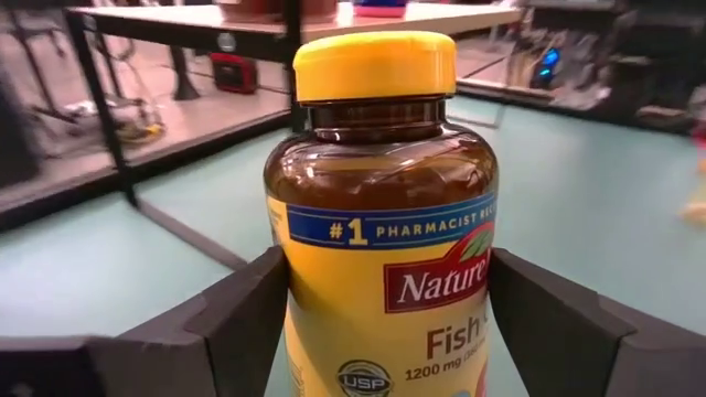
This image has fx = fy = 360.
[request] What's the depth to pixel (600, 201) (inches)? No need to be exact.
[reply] 15 inches
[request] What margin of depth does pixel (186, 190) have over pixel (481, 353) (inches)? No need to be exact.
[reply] 11 inches
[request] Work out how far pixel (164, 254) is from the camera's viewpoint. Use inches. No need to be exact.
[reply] 11 inches
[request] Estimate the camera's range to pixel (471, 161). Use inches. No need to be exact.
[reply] 3 inches
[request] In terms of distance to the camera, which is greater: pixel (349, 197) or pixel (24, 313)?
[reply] pixel (24, 313)
